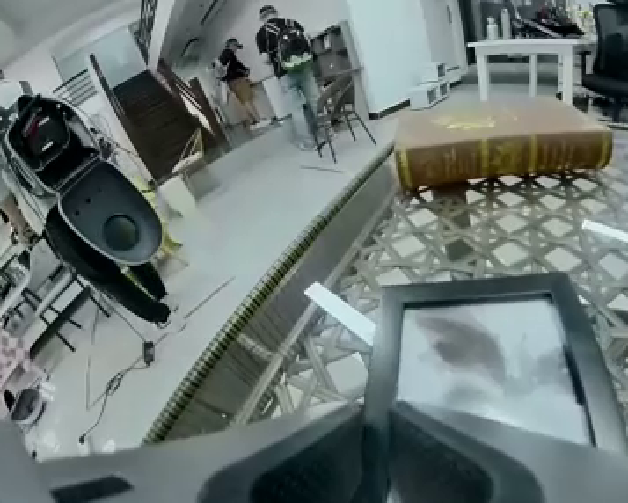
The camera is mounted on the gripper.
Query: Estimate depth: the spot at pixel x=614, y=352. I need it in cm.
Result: 7.9 cm.
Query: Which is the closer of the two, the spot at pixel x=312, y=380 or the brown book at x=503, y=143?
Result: The spot at pixel x=312, y=380.
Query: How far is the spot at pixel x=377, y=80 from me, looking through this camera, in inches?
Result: 117.0 in.
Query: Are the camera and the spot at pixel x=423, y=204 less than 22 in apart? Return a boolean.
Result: True
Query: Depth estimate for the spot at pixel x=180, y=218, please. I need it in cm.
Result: 295.3 cm.
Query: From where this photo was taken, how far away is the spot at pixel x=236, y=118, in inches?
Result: 176.4 in.
